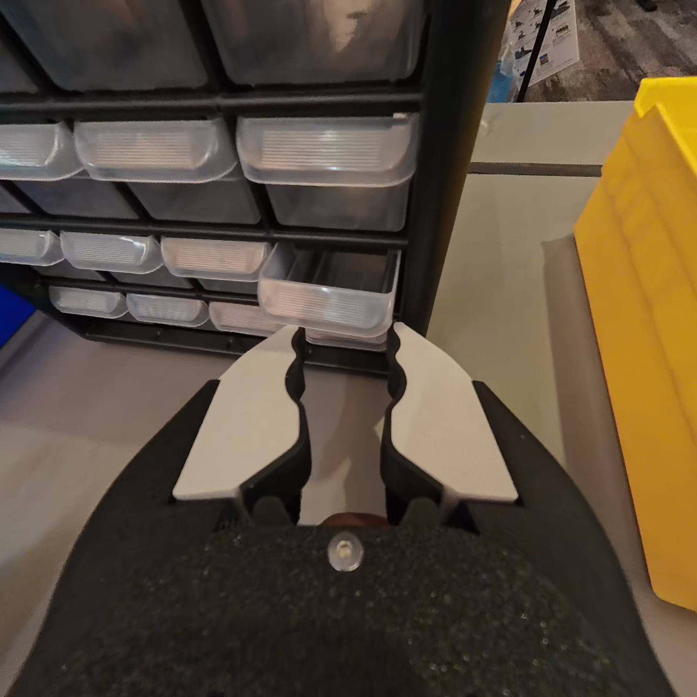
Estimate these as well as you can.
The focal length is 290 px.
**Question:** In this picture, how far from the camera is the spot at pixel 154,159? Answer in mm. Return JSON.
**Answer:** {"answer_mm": 95}

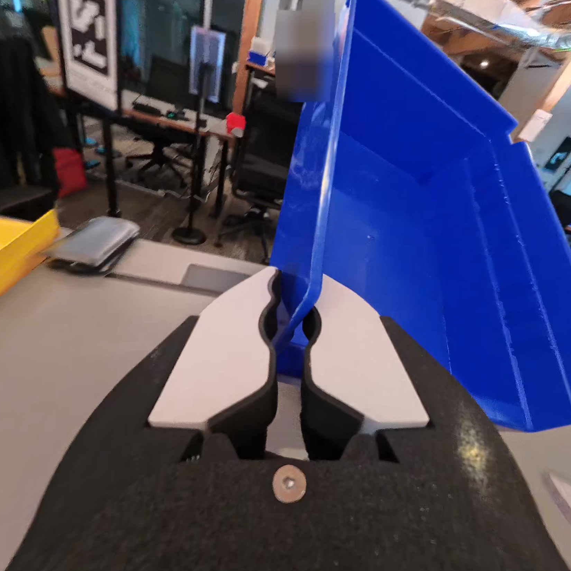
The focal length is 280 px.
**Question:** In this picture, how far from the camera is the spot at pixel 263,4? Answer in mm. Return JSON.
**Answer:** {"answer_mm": 4487}

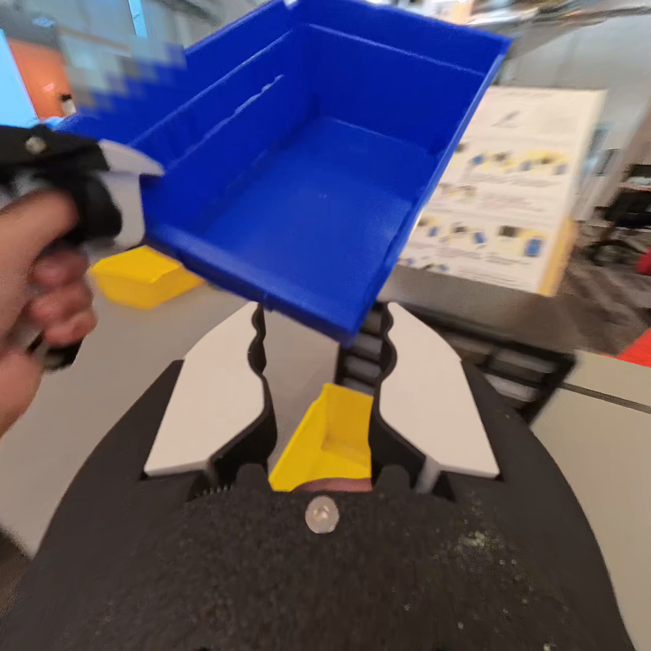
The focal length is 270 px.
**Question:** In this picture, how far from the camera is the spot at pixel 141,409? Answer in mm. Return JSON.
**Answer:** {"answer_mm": 73}

